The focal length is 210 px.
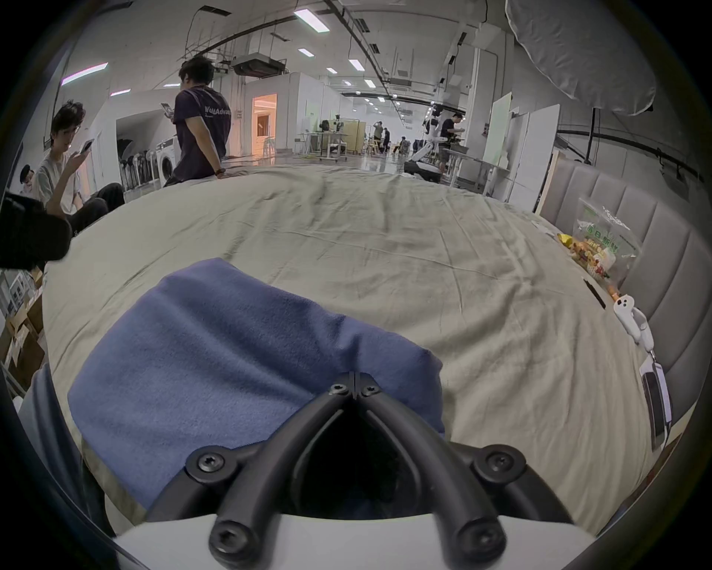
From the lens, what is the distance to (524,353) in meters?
0.159

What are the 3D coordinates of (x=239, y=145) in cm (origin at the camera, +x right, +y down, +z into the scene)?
(-404.9, -484.0, 552.1)

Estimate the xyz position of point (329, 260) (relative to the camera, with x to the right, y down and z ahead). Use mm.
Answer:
(-32, -30, 248)

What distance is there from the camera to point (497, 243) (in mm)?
361

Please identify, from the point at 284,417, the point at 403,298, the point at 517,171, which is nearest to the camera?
the point at 284,417

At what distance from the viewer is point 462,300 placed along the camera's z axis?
21.5 centimetres

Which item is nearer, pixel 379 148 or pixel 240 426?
pixel 240 426

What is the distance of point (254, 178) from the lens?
63.2 cm

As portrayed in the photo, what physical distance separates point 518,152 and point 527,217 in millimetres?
2968

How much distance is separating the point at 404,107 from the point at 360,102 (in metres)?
1.380

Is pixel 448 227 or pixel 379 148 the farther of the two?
pixel 379 148

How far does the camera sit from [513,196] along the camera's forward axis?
241.8 cm

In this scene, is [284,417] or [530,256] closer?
[284,417]

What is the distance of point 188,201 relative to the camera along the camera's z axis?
42.2 centimetres

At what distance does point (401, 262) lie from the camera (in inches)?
10.23

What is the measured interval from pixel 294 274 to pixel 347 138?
280.59 inches

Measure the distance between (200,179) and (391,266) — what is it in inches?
42.34

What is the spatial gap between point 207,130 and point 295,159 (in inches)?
194.85

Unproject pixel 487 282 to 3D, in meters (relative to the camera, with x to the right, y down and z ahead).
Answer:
(0.176, -0.003, 0.249)

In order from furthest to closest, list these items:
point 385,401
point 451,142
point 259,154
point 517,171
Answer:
point 259,154
point 451,142
point 517,171
point 385,401

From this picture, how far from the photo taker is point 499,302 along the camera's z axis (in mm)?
218

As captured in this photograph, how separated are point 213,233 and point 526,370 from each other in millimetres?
439

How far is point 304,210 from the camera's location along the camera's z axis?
36.8 cm
